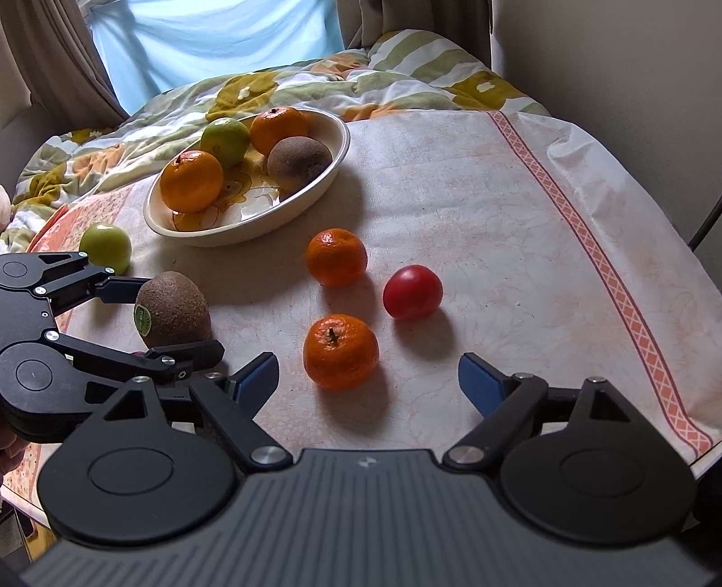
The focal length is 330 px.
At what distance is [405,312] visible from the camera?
0.18m

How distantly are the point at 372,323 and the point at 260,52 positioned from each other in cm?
152.7

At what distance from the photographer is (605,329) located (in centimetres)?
16.9

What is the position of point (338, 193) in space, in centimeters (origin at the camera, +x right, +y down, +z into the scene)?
(-2.2, -7.1, 27.7)

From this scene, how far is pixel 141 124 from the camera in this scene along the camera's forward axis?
101.1 cm

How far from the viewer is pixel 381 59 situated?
97.6 cm

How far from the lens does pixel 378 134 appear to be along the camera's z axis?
33.3 cm

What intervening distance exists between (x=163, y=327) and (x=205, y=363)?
33 mm

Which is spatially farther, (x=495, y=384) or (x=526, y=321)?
(x=526, y=321)

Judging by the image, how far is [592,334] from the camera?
0.17 metres

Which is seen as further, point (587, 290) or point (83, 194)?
point (83, 194)

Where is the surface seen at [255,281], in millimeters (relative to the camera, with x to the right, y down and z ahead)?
(-77, 3, 228)

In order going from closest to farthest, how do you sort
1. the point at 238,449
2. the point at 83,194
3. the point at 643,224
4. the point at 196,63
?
the point at 238,449 → the point at 643,224 → the point at 83,194 → the point at 196,63

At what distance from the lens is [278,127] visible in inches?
11.25

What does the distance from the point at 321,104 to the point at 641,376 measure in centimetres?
82.5

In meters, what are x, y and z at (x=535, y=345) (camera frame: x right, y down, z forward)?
(0.098, 0.039, 0.173)

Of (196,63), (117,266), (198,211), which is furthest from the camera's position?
(196,63)

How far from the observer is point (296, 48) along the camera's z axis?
122.9 cm

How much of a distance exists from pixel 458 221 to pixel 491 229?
25 millimetres

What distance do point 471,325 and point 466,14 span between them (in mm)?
1401

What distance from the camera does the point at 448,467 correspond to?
0.06 meters

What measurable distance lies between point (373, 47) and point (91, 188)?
110.0 cm

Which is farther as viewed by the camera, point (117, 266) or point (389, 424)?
point (117, 266)
